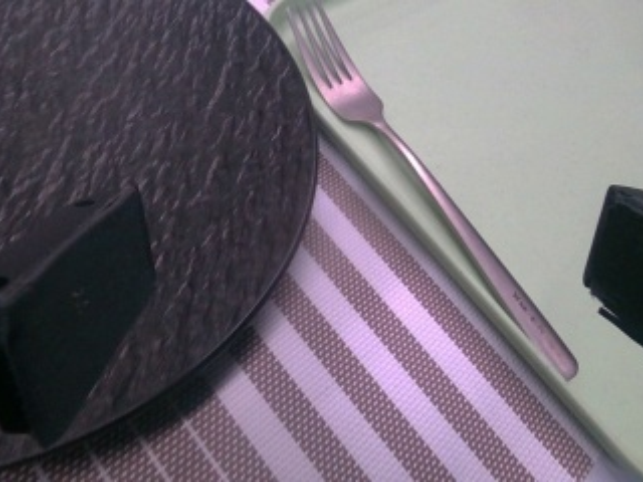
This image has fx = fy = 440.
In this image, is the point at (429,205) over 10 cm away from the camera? yep
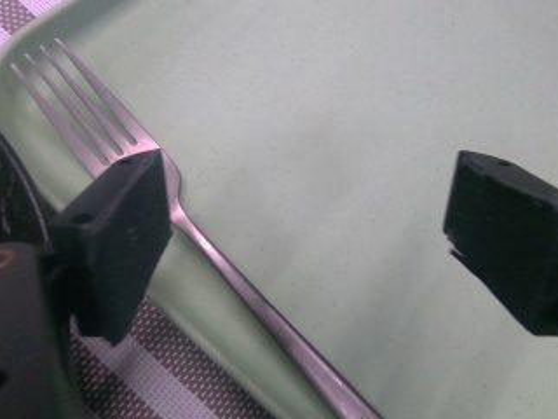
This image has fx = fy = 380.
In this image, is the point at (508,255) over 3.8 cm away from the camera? yep
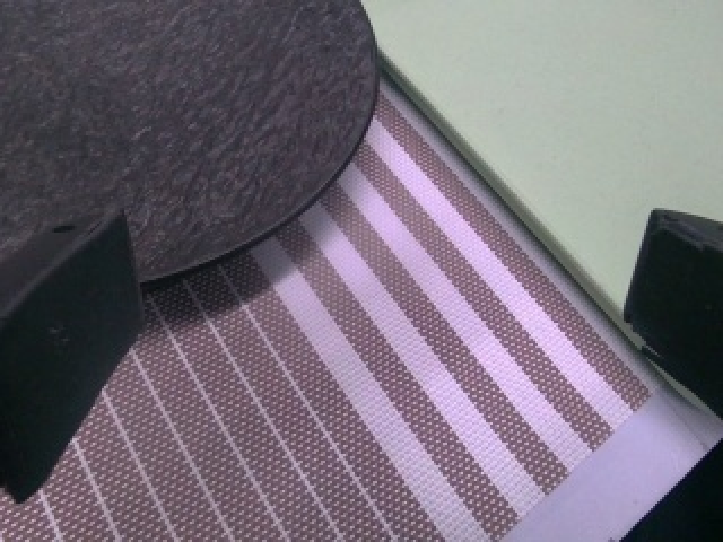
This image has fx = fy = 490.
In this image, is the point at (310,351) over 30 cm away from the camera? nope
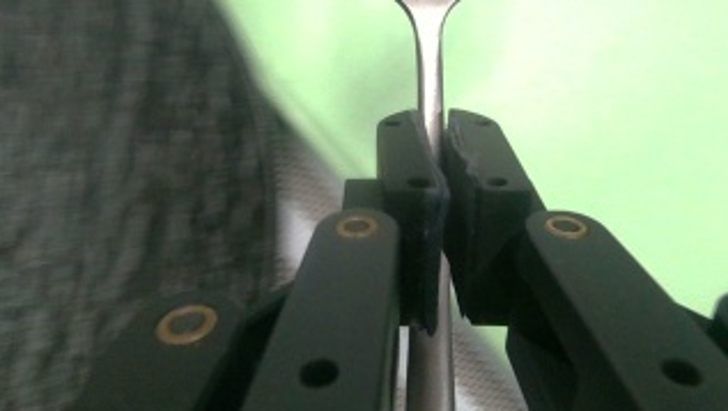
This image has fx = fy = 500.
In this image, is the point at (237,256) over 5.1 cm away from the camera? yep
